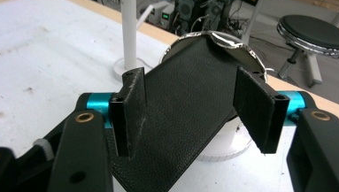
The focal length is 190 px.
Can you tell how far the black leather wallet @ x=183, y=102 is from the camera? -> 18.9 centimetres
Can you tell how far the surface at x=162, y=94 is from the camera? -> 19.1 centimetres
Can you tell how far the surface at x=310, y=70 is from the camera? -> 146.6 centimetres
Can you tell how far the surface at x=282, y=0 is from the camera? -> 143.1 centimetres
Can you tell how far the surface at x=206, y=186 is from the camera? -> 22.6 centimetres
